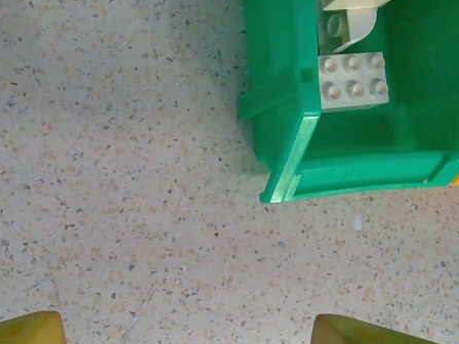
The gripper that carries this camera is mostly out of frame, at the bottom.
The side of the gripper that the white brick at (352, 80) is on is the right.
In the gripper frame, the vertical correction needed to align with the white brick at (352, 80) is 2 centimetres up.
